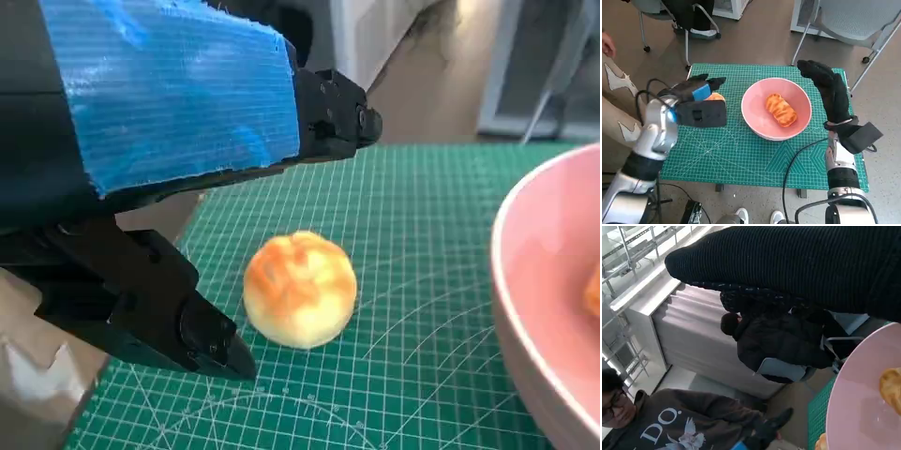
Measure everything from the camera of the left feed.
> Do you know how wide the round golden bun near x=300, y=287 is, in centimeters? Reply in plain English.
I'd put it at 7.2 centimeters.
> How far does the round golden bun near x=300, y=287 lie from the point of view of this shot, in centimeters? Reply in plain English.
Roughly 21.7 centimeters from the viewpoint.
